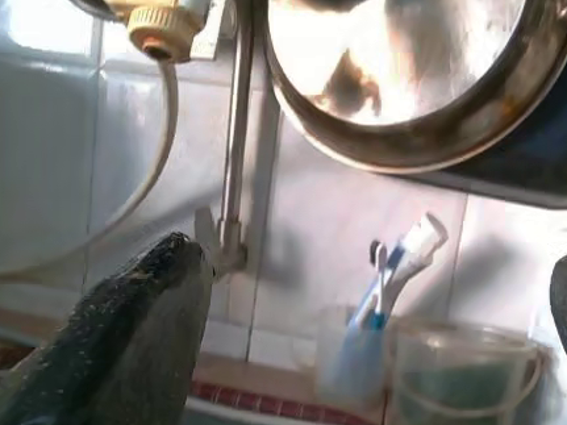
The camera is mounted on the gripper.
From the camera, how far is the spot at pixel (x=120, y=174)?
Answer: around 0.569 m
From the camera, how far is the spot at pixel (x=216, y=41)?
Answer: around 0.316 m
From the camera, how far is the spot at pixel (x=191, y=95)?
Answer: around 0.544 m
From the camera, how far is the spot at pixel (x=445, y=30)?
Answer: around 0.392 m
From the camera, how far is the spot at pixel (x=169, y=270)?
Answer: around 0.084 m
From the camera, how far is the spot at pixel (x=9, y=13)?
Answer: around 0.581 m
